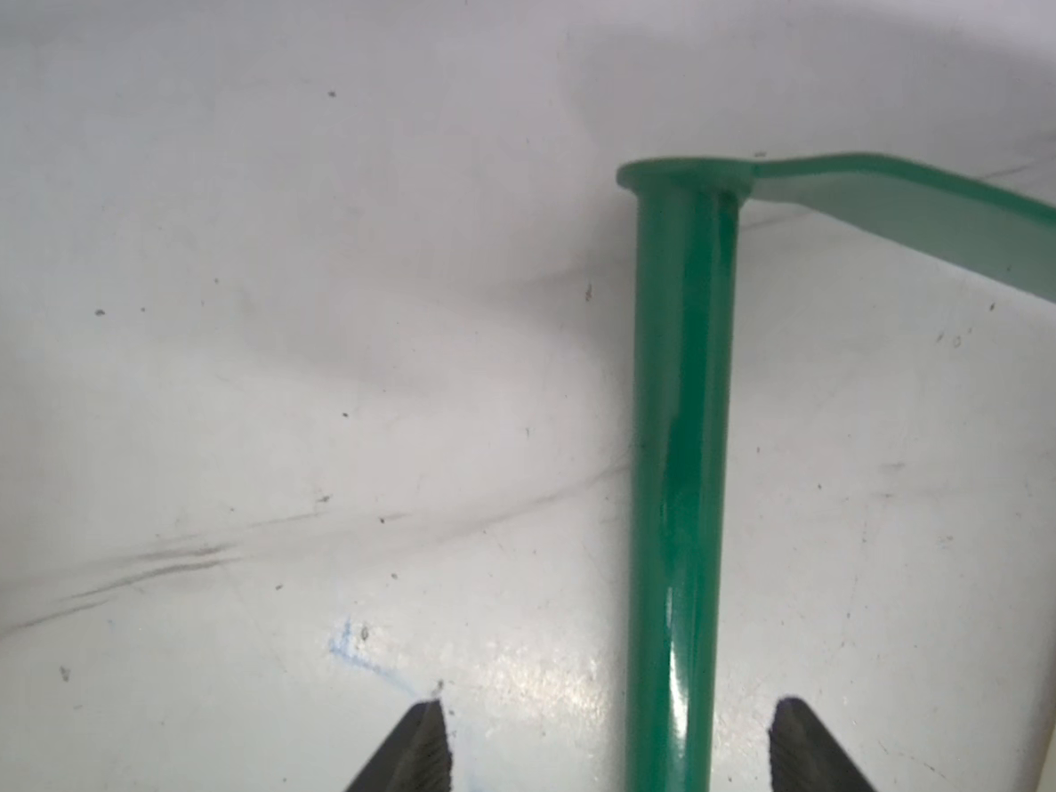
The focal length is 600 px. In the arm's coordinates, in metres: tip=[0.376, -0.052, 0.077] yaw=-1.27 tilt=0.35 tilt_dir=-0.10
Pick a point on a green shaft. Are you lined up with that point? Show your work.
Green shaft: at (690, 219)
Where the gripper would land: (552, 560)
Gap right in the picture ≈ 0.030 m
Gap up in the picture ≈ 0.079 m
Picture right, in the arm's axes = (cos(yaw), sin(yaw)) = (cos(-1.27), sin(-1.27)) = (0.296, -0.955)
Picture up, in the arm's axes = (-sin(yaw), cos(yaw)) = (0.955, 0.296)
Move = gap right × picture right + gap up × picture up = 0.030 × (0.296, -0.955) + 0.079 × (0.955, 0.296) = (0.084, -0.005) m
Target = tip + move = (0.376, -0.052) + (0.084, -0.005) = (0.460, -0.057) m
Length of the move = √(0.084² + (-0.005)²) = 0.084 m
Lined up (within 0.02 m)? 0.084 ≥ 0.02, so no
